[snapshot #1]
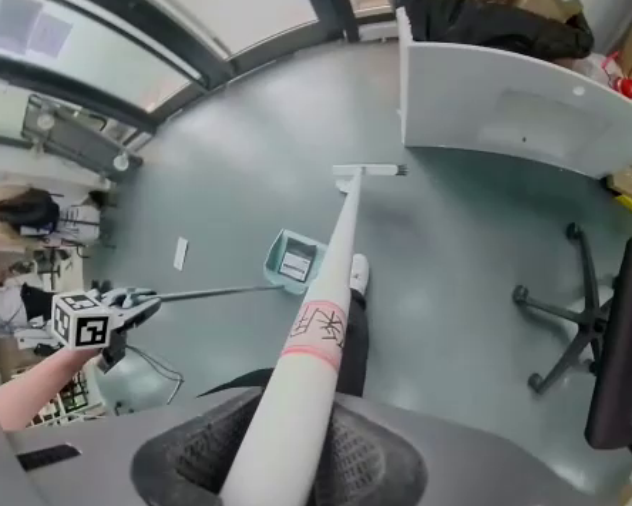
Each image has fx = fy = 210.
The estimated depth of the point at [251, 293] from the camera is 42.4 in.
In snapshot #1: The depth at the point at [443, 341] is 31.4 in.
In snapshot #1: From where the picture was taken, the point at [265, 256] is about 41.9 in away.
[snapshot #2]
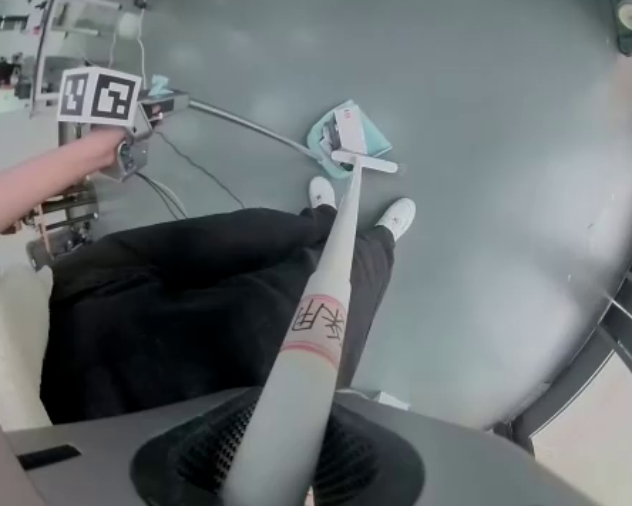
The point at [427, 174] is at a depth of 30.2 in.
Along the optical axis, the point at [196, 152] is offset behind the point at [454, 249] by 14.1 in.
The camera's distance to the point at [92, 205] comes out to 61.9 in.
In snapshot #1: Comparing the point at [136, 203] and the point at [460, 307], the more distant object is the point at [136, 203].
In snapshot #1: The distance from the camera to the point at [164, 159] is 55.7 in.
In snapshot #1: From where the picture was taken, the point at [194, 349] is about 46.8 in away.
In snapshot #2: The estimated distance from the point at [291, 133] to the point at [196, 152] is 26.2 in.
